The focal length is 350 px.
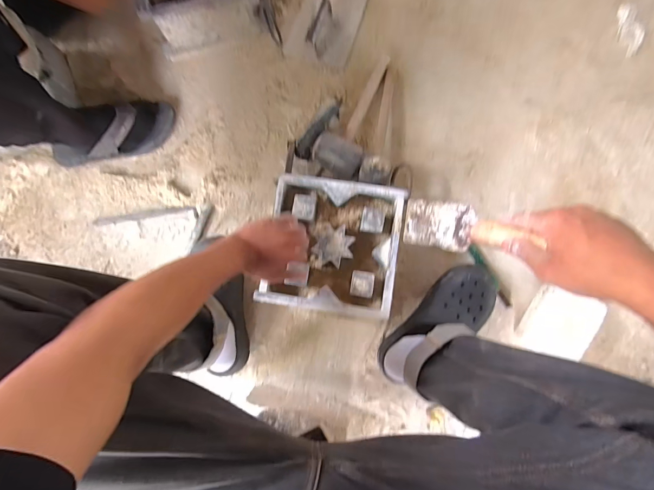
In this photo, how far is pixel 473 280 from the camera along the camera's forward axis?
0.636 m

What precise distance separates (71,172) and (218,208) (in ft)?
1.131

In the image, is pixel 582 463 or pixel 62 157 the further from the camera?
pixel 62 157

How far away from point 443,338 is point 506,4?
0.792 meters

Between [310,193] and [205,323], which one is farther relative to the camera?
[310,193]

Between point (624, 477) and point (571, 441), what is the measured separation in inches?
1.62

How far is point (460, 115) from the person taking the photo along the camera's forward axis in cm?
75.2

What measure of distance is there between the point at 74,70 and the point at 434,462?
1048 mm

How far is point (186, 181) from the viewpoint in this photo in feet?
2.511

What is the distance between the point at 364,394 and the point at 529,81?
76.4 centimetres

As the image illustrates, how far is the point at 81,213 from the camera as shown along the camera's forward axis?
766 mm

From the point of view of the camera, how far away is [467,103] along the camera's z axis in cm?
75.6

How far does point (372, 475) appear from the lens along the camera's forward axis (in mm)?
357

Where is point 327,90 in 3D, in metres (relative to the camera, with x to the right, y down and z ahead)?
(0.001, -0.342, 0.770)

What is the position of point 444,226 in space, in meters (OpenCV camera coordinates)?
(0.177, -0.028, 0.520)

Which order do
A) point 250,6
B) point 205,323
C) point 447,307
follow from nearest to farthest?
point 205,323 < point 447,307 < point 250,6

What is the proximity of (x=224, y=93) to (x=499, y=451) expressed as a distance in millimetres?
806

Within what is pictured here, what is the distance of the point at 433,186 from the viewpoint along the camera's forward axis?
73.7 cm

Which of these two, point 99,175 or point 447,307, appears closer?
point 447,307

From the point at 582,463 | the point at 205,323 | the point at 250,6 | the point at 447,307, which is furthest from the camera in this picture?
the point at 250,6

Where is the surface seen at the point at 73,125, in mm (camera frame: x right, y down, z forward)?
(-422, -200, 585)

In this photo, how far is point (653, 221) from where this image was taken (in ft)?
2.268

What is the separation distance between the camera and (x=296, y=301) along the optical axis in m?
0.593
